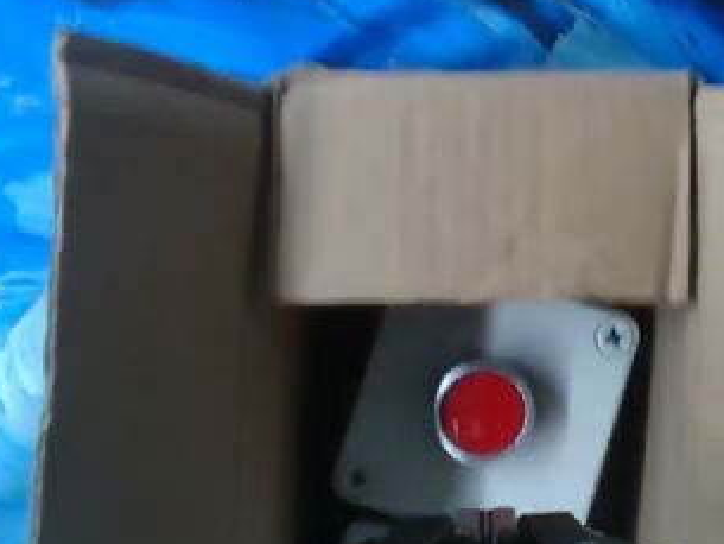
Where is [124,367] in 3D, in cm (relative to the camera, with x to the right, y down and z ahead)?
(-4.9, 2.0, 23.3)

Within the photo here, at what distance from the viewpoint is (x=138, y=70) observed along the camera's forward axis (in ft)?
0.773

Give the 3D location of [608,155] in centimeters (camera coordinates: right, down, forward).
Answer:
(6.0, -2.8, 25.5)

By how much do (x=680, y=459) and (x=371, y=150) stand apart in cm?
10.7

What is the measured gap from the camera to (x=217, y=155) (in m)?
0.254

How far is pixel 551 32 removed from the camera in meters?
0.381

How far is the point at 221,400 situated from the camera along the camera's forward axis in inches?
10.17

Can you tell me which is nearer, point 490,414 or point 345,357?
point 490,414

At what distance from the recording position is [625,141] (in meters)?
0.255

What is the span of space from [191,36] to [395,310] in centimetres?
15.5

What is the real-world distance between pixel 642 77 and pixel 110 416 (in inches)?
5.68

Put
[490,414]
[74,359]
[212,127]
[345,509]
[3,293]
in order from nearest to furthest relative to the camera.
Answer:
[74,359] < [212,127] < [490,414] < [345,509] < [3,293]

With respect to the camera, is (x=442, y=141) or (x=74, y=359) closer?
(x=74, y=359)

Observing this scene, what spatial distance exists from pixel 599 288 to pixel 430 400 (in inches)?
2.81

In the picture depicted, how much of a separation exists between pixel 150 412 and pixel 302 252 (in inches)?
2.04

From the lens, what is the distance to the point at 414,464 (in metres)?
0.303

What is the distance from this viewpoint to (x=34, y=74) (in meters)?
0.411

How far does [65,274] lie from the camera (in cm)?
22.1

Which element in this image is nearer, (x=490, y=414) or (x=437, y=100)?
(x=437, y=100)

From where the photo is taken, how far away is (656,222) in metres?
0.252

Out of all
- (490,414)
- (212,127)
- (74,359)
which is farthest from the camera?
(490,414)

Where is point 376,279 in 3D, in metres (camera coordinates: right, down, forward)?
(0.003, 0.002, 0.259)

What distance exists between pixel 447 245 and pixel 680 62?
16.5 cm
